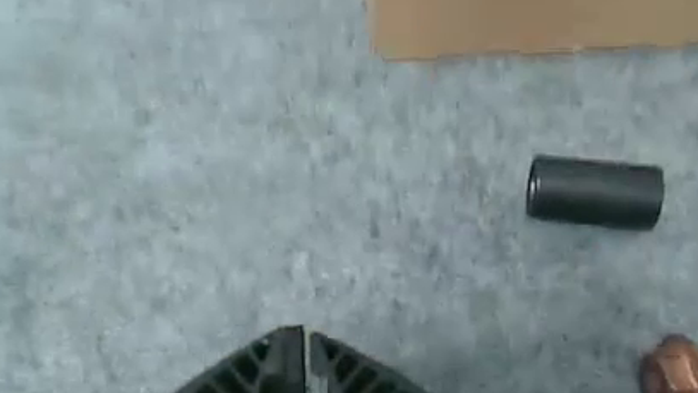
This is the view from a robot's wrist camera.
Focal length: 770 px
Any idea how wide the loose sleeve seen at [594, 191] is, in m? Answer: 0.02 m
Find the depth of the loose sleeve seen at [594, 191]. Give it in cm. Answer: 21 cm
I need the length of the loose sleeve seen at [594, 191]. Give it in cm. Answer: 4 cm
